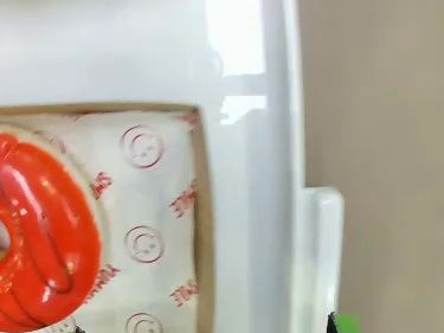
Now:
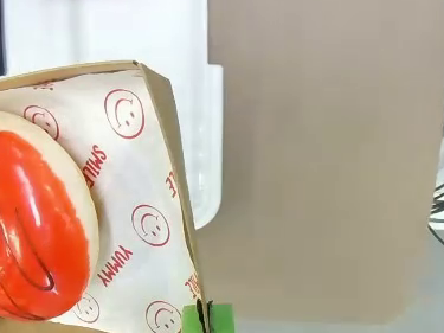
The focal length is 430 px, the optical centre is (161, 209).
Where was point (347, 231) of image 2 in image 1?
out of view
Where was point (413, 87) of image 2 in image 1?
out of view
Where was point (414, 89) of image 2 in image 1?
out of view
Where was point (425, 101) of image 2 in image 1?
out of view
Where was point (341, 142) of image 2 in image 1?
out of view
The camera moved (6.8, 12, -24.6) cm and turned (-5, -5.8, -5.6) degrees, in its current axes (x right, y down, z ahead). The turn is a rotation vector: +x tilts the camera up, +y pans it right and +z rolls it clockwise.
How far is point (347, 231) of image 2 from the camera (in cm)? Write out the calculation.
Same point in image 1: out of view, so can't triangulate
Depth: about 46.8 cm
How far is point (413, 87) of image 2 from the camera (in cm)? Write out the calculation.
Same point in image 1: out of view, so can't triangulate
Depth: about 40.6 cm
